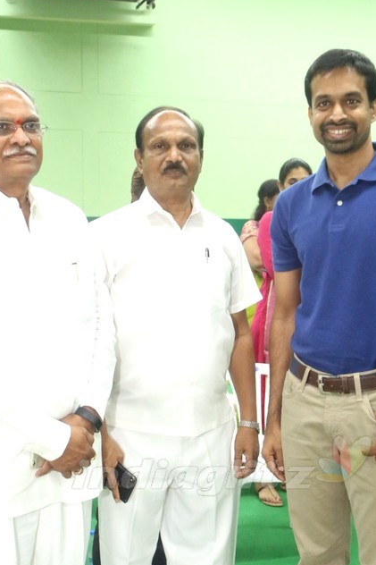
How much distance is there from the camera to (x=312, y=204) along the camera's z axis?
6.18 feet

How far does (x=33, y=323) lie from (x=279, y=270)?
689mm

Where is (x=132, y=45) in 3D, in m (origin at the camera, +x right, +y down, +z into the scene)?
(-0.45, -1.89, 6.44)

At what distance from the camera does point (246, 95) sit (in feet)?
22.2

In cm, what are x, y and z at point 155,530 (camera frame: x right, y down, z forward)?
(-9, 67, 205)

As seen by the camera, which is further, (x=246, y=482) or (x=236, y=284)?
(x=246, y=482)

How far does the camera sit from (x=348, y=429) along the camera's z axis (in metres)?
1.77

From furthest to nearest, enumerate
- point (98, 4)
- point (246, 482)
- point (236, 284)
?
point (98, 4), point (246, 482), point (236, 284)

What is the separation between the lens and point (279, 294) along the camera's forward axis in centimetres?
207

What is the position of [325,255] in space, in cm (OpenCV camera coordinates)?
(32, -6, 183)

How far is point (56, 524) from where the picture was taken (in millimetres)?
1770

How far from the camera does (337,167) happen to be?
184 centimetres

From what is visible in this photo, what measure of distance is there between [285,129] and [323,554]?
538cm

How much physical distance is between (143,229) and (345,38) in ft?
18.4

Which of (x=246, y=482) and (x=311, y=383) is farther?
(x=246, y=482)

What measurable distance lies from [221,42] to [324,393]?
17.5 feet

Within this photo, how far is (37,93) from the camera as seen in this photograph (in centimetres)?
625

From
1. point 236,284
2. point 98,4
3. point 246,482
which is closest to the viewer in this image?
point 236,284

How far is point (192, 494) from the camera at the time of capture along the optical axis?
80.2 inches

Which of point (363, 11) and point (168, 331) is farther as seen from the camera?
point (363, 11)

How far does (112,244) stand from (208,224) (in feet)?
0.91

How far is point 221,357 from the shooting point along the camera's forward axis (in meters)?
2.06

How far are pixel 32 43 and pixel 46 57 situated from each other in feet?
0.48
